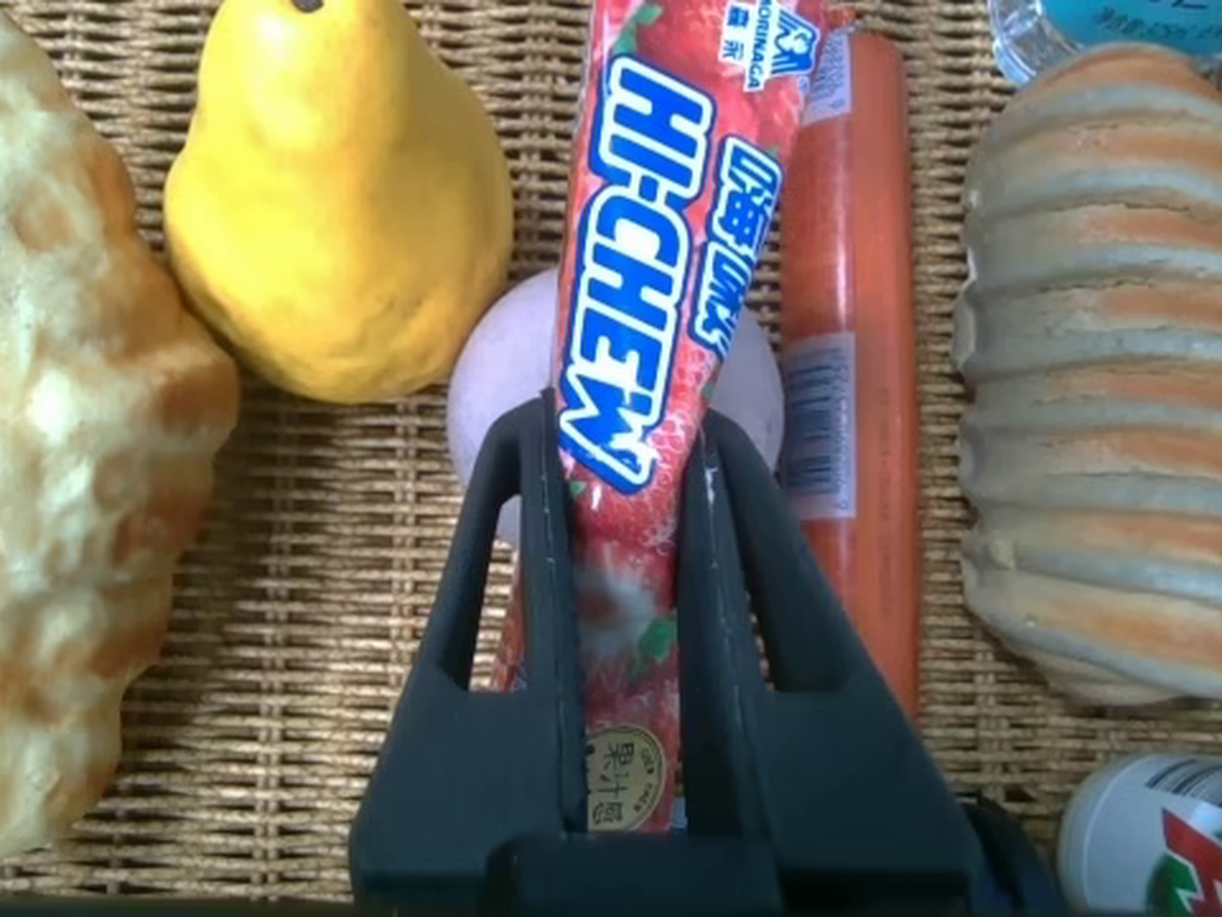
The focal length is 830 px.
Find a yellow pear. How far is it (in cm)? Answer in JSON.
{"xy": [339, 217], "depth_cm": 13.6}
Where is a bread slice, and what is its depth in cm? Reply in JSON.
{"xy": [21, 436], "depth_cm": 12.7}
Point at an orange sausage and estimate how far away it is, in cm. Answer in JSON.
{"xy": [856, 383], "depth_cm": 17.9}
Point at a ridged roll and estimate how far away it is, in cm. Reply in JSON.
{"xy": [1131, 383], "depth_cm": 16.9}
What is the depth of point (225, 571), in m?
0.19
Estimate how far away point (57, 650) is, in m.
0.14
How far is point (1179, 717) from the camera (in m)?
0.20
